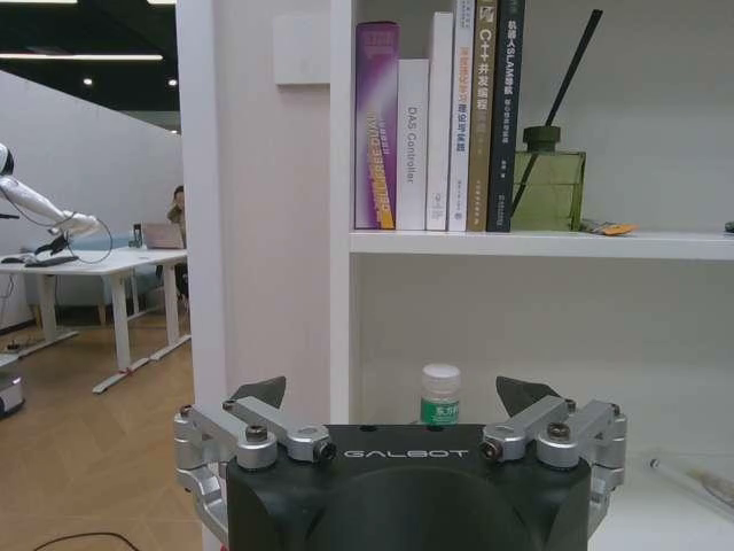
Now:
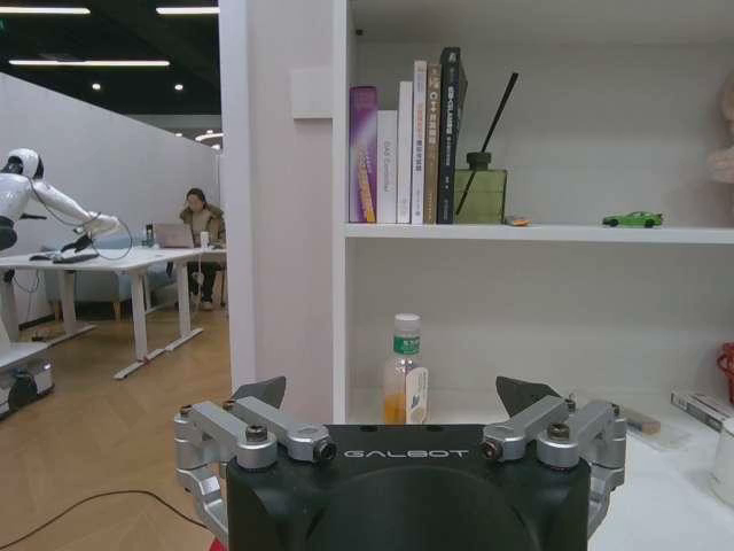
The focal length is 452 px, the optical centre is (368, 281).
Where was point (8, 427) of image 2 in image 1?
out of view
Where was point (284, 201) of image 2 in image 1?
[266, 198]
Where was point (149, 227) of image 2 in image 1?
[137, 227]
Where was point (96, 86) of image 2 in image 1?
[88, 81]
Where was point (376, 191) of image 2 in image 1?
[396, 181]
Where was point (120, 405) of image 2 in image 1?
[97, 425]
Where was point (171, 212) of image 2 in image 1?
[160, 212]
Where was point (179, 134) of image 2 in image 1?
[173, 131]
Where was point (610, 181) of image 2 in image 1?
[710, 172]
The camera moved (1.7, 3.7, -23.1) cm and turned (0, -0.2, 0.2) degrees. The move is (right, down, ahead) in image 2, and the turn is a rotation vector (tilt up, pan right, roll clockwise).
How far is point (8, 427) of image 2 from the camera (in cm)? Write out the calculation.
Match in image 1: out of view, so can't triangulate
Depth by eye ~ 221.3 cm
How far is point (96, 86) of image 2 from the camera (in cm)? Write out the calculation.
Match in image 1: (88, 81)
Lens distortion: small
Without the rotation = (88, 81) rotated by (0, 0.2, -0.2) degrees = (89, 82)
Shift in x = 89 - 96 = -7 px, too small to triangulate
Depth by eye ~ 521.6 cm
